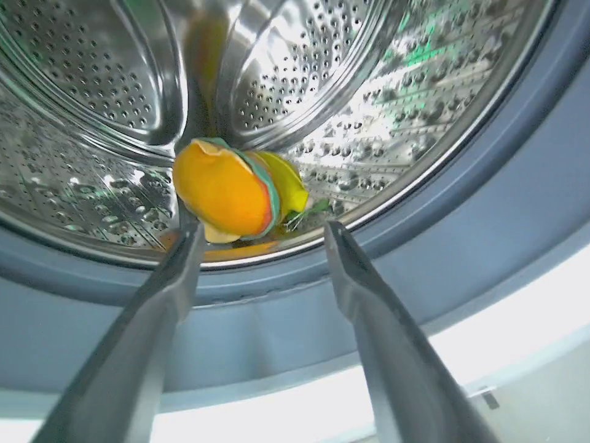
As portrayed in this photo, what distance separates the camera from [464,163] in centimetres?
20.4

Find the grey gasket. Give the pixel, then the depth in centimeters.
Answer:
(434, 246), 19.3 centimeters

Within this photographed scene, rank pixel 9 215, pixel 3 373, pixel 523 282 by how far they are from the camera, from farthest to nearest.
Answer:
pixel 523 282 → pixel 9 215 → pixel 3 373

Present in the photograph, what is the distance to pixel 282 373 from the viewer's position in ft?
0.523

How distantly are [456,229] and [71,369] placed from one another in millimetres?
209

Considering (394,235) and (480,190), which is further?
(394,235)

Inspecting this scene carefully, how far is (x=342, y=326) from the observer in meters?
0.181

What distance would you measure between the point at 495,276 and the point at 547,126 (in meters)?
0.082

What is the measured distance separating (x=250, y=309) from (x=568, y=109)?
0.202 metres

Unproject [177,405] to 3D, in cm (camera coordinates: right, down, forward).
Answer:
(-5.7, 8.9, 14.1)

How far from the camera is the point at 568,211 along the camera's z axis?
0.489 ft

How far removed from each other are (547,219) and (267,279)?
0.532 ft

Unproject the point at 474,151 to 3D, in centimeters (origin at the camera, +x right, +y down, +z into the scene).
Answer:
(11.6, -4.5, 20.1)

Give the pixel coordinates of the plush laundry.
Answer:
(234, 191)

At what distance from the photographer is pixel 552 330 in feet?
0.684

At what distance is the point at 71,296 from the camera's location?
138 millimetres

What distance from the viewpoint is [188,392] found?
140 millimetres

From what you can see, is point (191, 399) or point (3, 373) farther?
point (191, 399)

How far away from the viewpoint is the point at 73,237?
15.9cm
